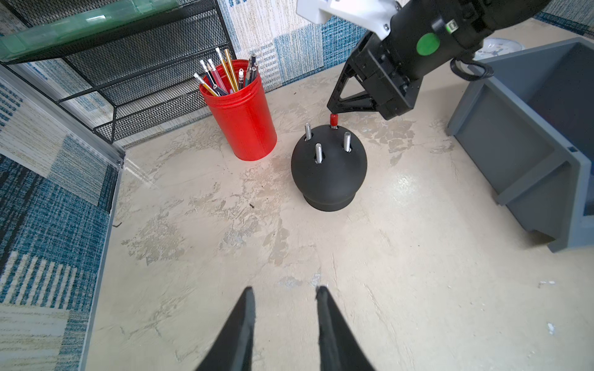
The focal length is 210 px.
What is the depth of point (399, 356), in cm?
24.1
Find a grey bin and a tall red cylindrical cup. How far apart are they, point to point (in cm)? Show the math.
Grey bin: pixel (520, 124), depth ≈ 26.4 cm
Tall red cylindrical cup: pixel (240, 110), depth ≈ 35.0 cm
Gap across the image ≈ 37.9 cm
Depth gap = 35.0 - 26.4 = 8.6 cm
Total distance = √(gap across the image² + depth gap²) = √(37.9² + 8.6²) = 38.9 cm
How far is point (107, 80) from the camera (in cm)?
45.8
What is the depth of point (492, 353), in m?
0.228
